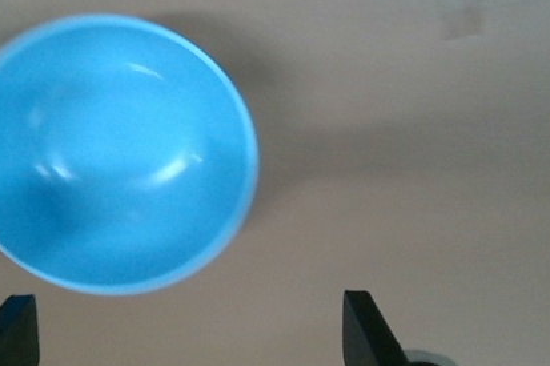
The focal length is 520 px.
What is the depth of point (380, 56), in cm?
28.8
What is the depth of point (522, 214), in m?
0.321
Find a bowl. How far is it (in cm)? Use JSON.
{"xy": [107, 139], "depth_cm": 27.8}
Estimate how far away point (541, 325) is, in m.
0.343
